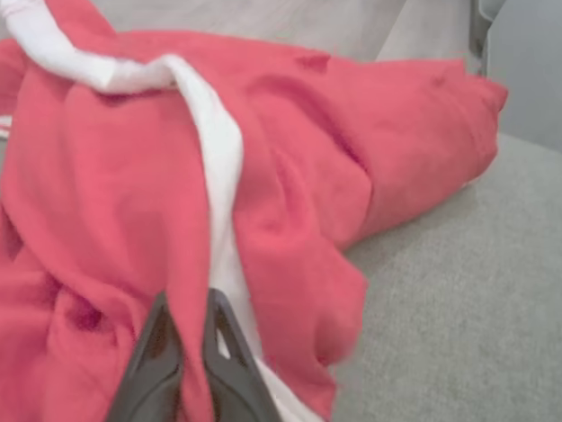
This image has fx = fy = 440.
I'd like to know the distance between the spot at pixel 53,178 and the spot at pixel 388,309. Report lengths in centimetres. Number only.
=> 13.2
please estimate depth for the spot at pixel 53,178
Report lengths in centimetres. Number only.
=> 13.2
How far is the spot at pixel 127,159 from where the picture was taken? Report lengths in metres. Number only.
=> 0.131
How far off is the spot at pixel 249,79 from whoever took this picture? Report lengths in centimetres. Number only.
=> 18.3
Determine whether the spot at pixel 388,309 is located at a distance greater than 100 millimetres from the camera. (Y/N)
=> Y.
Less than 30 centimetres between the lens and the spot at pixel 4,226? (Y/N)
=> Y.
